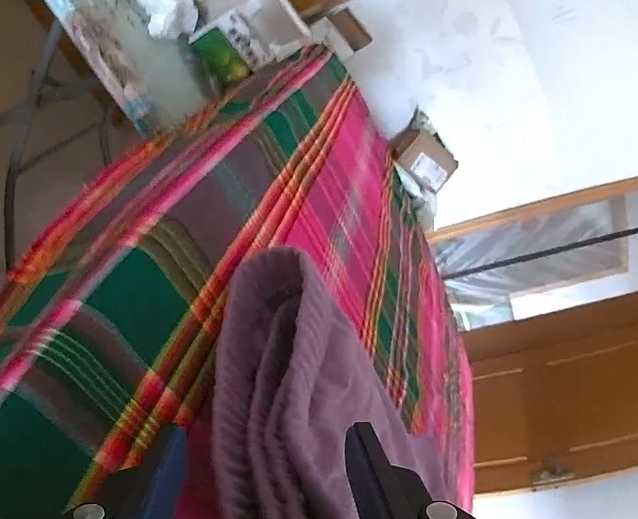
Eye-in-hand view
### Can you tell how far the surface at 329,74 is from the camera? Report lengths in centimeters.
From where the picture was taken, the surface at 329,74 is about 51 centimeters away.

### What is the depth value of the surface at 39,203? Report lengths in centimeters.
The distance between the lens and the surface at 39,203 is 76 centimeters.

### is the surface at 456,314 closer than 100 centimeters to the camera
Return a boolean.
false

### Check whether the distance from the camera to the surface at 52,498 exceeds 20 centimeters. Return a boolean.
false

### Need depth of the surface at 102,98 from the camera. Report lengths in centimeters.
The surface at 102,98 lies at roughly 100 centimeters from the camera.

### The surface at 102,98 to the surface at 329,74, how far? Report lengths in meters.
Measured point to point, the surface at 102,98 and the surface at 329,74 are 0.81 meters apart.

